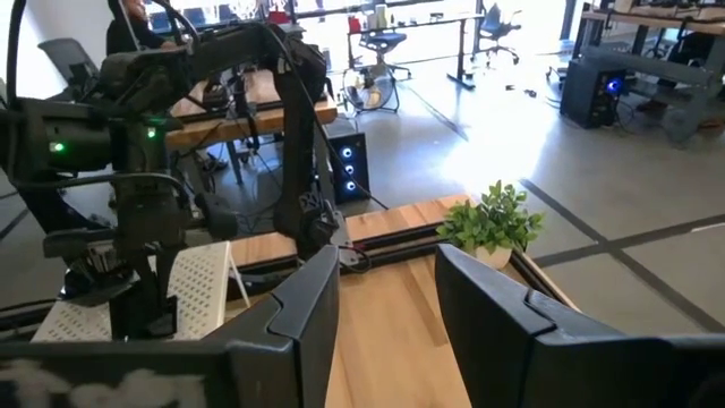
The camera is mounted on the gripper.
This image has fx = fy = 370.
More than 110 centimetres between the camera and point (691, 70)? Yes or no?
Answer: Yes
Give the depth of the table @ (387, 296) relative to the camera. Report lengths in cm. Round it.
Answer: 67 centimetres
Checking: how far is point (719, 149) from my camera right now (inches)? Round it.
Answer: 106 inches
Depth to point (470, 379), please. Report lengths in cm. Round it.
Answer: 8 centimetres
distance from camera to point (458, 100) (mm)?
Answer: 4119 millimetres
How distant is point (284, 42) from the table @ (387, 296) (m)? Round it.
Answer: 0.45 metres
